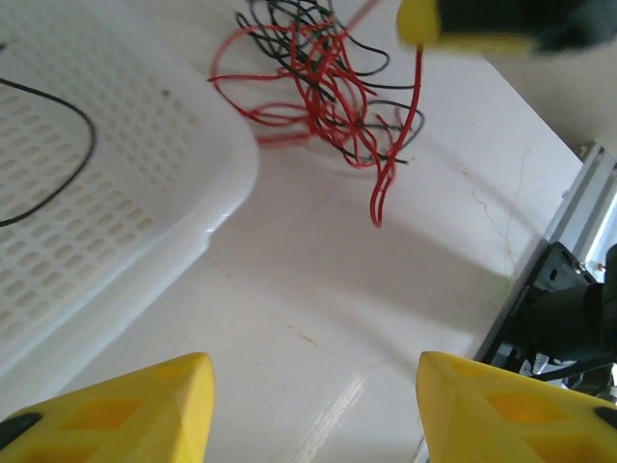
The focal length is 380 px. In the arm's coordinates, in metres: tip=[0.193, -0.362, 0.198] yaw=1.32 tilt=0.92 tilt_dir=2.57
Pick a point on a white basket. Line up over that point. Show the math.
White basket: pixel (87, 262)
Where the gripper would land: (213, 385)
Offset right in the image ≈ -0.087 m
Offset up in the image ≈ 0.072 m
Image right, in the arm's axes = (cos(yaw), sin(yaw)) = (cos(1.32), sin(1.32)) = (0.248, 0.969)
Image up, in the arm's axes = (-sin(yaw), cos(yaw)) = (-0.969, 0.248)
Move = offset right * image right + offset up * image up = -0.087 * (0.248, 0.969) + 0.072 * (-0.969, 0.248) = (-0.091, -0.066) m
Target = tip + move = (0.193, -0.362) + (-0.091, -0.066) = (0.102, -0.428) m
Length of the move = sqrt((-0.091)^2 + (-0.066)^2) = 0.112 m
Already lined up (within 0.02 m)? 0.112 >= 0.02, so no
